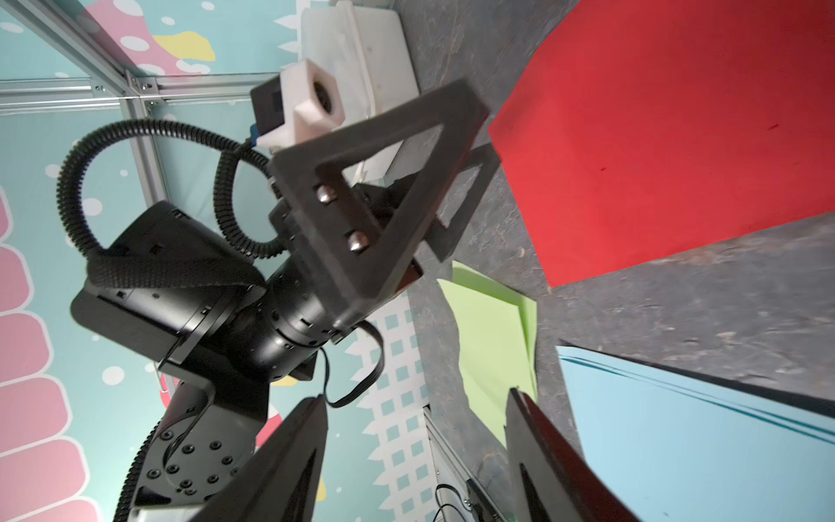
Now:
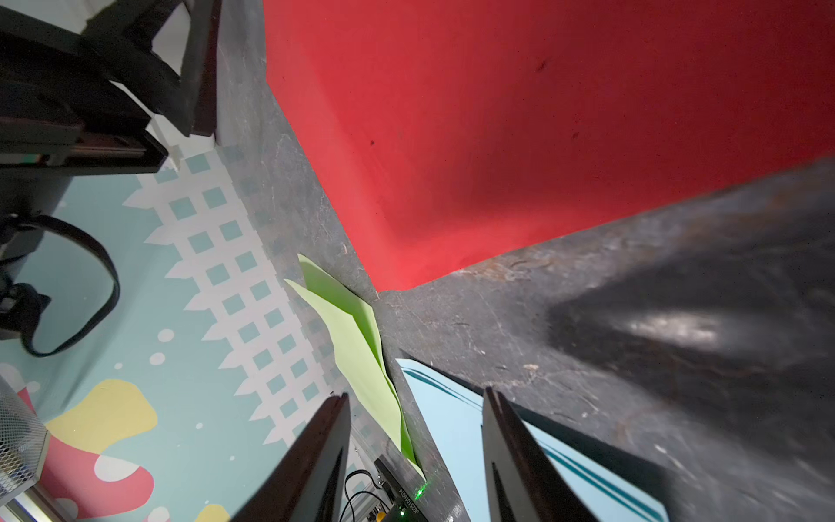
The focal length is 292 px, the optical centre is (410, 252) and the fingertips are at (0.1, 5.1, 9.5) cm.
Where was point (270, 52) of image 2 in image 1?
[505, 110]
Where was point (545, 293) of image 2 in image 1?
[752, 270]
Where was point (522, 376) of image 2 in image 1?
[714, 345]
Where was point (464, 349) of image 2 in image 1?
[649, 328]
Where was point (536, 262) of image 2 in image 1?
[747, 248]
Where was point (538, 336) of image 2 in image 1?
[738, 306]
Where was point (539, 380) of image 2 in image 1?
[734, 346]
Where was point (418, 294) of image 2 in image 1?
[604, 284]
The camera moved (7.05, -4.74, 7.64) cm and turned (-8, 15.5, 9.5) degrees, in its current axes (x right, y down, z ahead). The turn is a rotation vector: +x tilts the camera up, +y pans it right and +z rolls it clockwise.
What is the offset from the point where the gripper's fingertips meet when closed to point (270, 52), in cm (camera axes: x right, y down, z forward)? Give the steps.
Match in image 1: (505, 110)
Lens distortion: small
With the camera's turn undone = (505, 110) rotated by (8, -15.5, -9.5) degrees = (399, 55)
Parallax in x = 399 - 270 = 129 px
Pixels from centre = 399 - 410 = -11 px
Depth = (focal length * move right - pixels from centre * move ahead) / parallax = (292 * 7.05 - (-11) * 7.64) / 129 = (2058.6 - (-84.04)) / 129 = 2142.64 / 129 = 16.6 cm
Right of the camera ≈ -8.0 cm
Down from the camera ≈ -10.6 cm
From the fingertips = (right, down, depth) - fingertips = (-8.0, -10.6, 16.6) - (0.1, 5.1, 9.5) = (-8.1, -15.7, 7.1) cm
Is that point where the fingertips would close? no
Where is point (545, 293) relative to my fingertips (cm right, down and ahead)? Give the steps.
Match in image 1: (752, 270)
Lens distortion: small
With the camera's turn undone = (752, 270) rotated by (8, -15.5, -9.5) degrees = (606, 190)
Parallax in y = 190 - 293 = -103 px
Pixels from centre = 190 - 252 = -62 px
Depth = (focal length * move down - pixels from centre * move ahead) / parallax = (292 * (-4.74) - (-62) * 7.64) / (-103) = (-1384.08 - (-473.68)) / (-103) = -910.4 / (-103) = 8.8 cm
Right of the camera = (x - centre x) * depth / focal length = (545 - 410) * 8.8 / 292 = 4.1 cm
Down from the camera = (y - centre y) * depth / focal length = (293 - 252) * 8.8 / 292 = 1.2 cm
From the fingertips = (right, down, depth) - fingertips = (4.1, 1.2, 8.8) - (0.1, 5.1, 9.5) = (4.0, -3.9, -0.7) cm
Is that point where the fingertips would close? no
